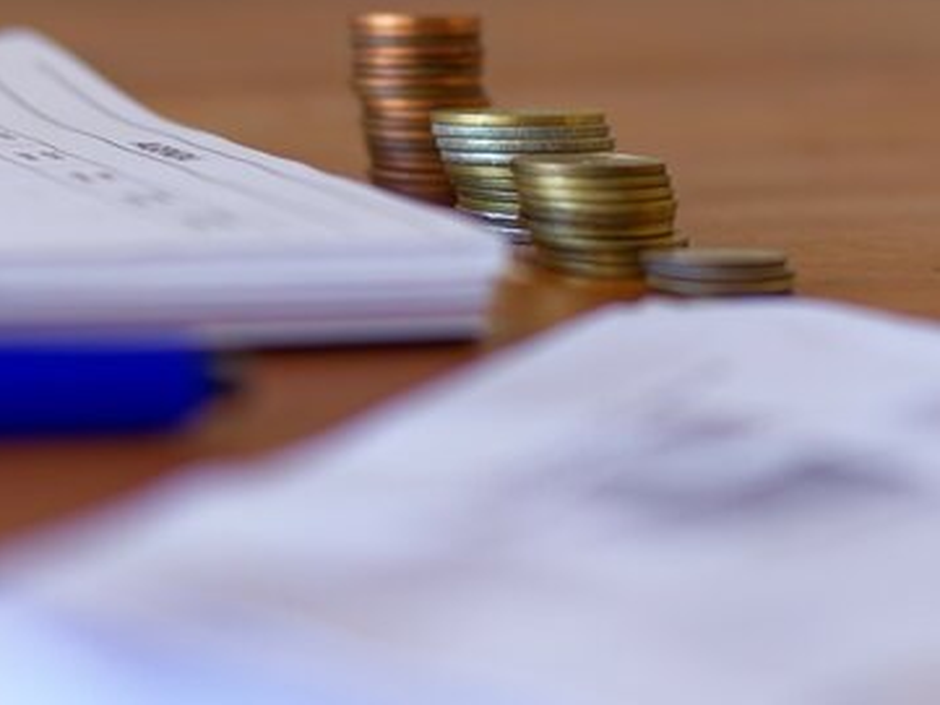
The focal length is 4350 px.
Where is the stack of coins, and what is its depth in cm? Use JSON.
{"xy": [412, 92], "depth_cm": 63.4}
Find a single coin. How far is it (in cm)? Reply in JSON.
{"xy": [519, 118], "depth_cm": 58.4}
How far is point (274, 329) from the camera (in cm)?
50.3
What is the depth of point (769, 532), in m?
0.421
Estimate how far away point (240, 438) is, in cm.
46.8
